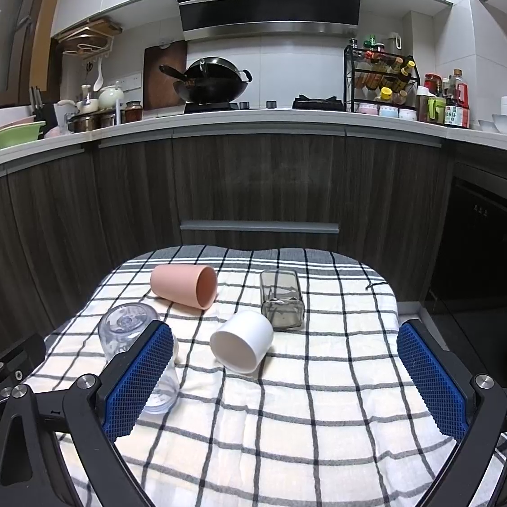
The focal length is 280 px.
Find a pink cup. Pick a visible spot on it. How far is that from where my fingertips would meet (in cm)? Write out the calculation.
Where the fingertips would meet: at (287, 320), depth ≈ 12.9 cm
Pink cup: at (189, 284), depth ≈ 41.8 cm
Ahead = object depth - fingertip depth = 41.8 - 12.9 = 28.9 cm
Right of the fingertips ≈ -15.2 cm
Down from the fingertips ≈ 2.8 cm
Total distance = √(ahead² + right² + down²) = √(28.9² + (-15.2)² + 2.8²) = 32.8 cm
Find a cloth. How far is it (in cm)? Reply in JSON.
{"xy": [331, 431], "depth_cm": 25.0}
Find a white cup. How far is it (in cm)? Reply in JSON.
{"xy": [241, 342], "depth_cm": 30.6}
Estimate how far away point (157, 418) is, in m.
0.248
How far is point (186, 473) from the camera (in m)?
0.190
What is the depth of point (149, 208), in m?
0.977
